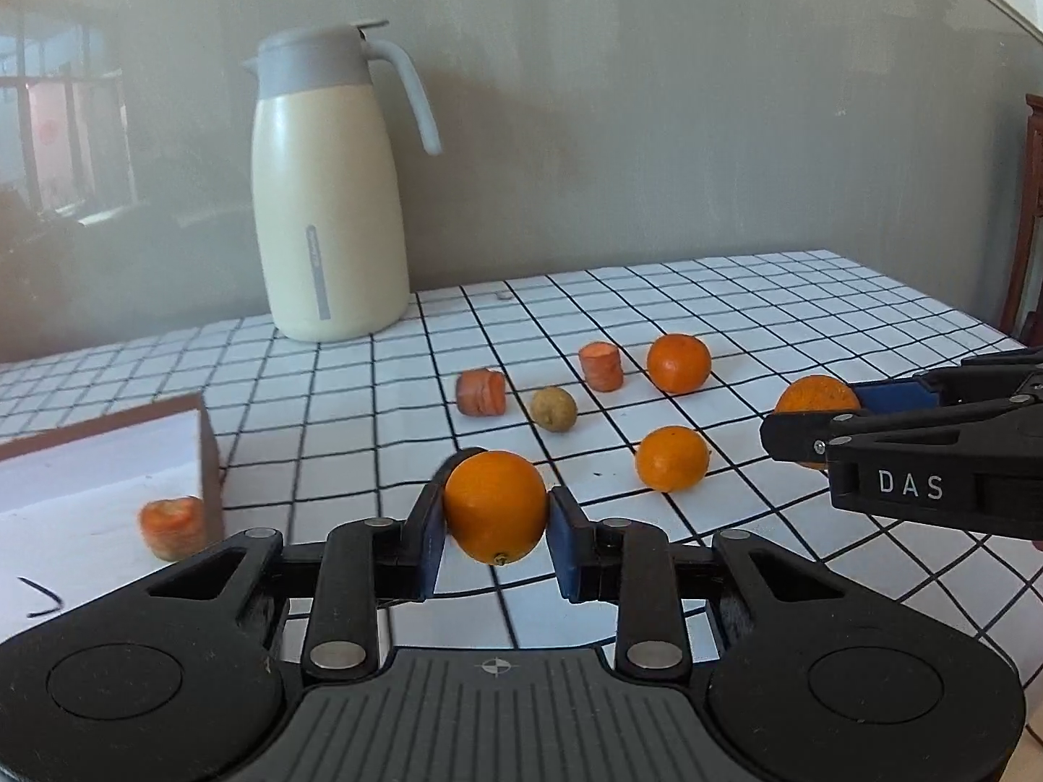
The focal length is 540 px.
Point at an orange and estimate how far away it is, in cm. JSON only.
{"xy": [495, 501], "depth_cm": 13.6}
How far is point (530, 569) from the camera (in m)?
0.23
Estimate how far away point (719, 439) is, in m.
0.30
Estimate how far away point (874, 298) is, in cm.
49.0
